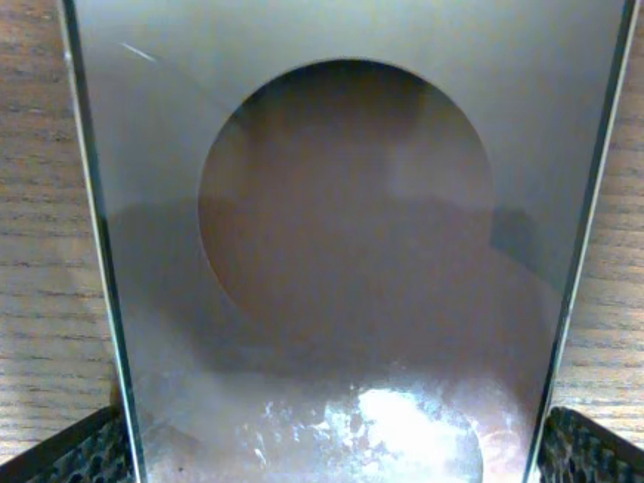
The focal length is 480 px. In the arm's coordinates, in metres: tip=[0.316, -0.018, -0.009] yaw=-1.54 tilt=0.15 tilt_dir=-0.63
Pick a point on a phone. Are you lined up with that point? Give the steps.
Phone: at (344, 148)
Going straight down, the gripper lands at: (335, 432)
Gap right in the picture: about 0.001 m
Gap up in the picture: about 0.056 m
Picture right, in the arm's axes = (cos(yaw), sin(yaw)) = (cos(-1.54), sin(-1.54)) = (0.031, -1.000)
Picture up, in the arm's axes = (-sin(yaw), cos(yaw)) = (1.000, 0.031)
Move = gap right * picture right + gap up * picture up = 0.001 * (0.031, -1.000) + 0.056 * (1.000, 0.031) = (0.056, 0.001) m
Target = tip + move = (0.316, -0.018) + (0.056, 0.001) = (0.372, -0.017) m
Length of the move = sqrt(0.056^2 + 0.001^2) = 0.056 m
Lined up (within 0.02 m)? 0.056 >= 0.02, so no
